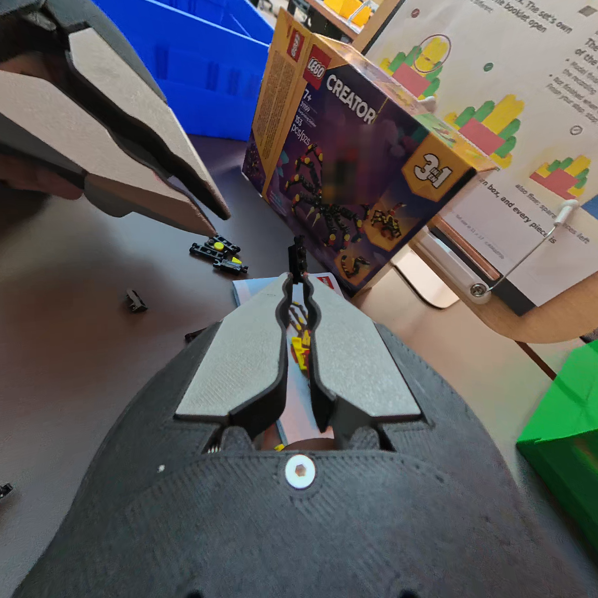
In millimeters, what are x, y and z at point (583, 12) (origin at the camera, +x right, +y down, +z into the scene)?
(211, -212, 186)

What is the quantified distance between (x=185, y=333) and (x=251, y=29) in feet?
1.348

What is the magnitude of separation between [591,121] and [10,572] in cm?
42.0

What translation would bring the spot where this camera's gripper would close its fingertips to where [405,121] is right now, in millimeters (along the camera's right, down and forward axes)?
(69, -100, 8)

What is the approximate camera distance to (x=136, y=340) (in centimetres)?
15.8

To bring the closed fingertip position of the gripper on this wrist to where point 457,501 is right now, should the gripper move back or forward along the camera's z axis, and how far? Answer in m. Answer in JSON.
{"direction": "back", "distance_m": 0.107}

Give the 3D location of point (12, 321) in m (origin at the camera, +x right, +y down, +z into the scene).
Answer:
(-0.158, 0.012, 0.139)

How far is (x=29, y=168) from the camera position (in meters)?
0.128

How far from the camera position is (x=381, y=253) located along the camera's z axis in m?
0.208

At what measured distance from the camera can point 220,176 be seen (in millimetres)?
278

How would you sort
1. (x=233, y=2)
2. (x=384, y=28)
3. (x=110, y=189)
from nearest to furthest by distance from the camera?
1. (x=110, y=189)
2. (x=384, y=28)
3. (x=233, y=2)

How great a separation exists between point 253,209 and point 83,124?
164mm

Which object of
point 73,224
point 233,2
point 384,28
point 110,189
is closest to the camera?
point 110,189

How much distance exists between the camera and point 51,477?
113 millimetres

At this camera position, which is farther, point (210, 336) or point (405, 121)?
point (405, 121)

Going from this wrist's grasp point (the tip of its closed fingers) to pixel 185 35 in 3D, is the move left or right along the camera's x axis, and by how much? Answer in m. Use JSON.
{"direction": "left", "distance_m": 0.098}

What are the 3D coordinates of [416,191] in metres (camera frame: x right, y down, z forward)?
(0.080, -0.073, 0.172)

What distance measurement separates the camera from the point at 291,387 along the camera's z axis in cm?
17.7

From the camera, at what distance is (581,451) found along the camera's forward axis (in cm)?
18.3

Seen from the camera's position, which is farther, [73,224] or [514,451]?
[514,451]

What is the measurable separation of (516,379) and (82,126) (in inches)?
16.58

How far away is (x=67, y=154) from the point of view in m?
0.107

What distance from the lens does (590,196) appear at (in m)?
0.193

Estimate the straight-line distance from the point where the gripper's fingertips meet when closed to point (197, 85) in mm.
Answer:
250

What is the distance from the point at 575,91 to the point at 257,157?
266mm

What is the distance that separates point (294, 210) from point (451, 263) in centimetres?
15.6

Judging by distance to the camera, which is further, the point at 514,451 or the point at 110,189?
the point at 514,451
